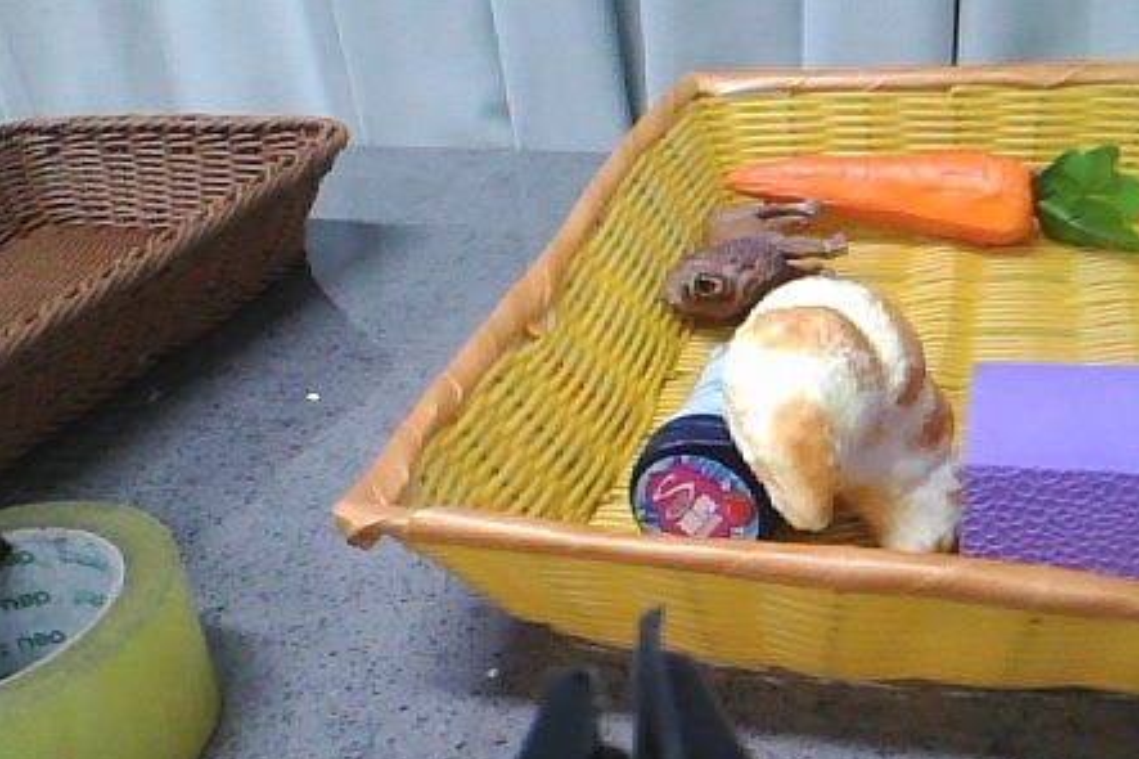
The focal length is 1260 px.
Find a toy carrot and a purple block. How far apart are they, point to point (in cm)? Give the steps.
Toy carrot: at (952, 194), depth ≈ 56.4 cm
Purple block: at (1088, 456), depth ≈ 32.5 cm
Offset across the image ≈ 11.3 cm
Depth offset = 56.4 − 32.5 = 23.9 cm
Straight-line distance = √(offset across the image² + depth offset²) = √(11.3² + 23.9²) = 26.4 cm
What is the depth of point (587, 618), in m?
0.358
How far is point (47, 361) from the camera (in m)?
0.488
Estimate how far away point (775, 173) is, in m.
0.600
